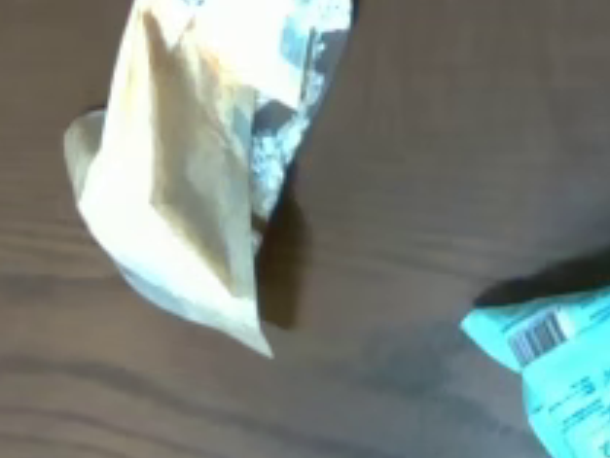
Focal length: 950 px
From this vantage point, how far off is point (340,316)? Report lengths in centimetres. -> Close to 41 cm.
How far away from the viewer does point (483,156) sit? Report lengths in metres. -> It's about 0.38 m away.
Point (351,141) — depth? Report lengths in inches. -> That's 16 in.
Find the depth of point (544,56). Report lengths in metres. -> It's roughly 0.37 m from the lens.
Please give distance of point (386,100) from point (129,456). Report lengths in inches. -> Around 8 in.
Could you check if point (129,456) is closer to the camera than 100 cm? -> Yes
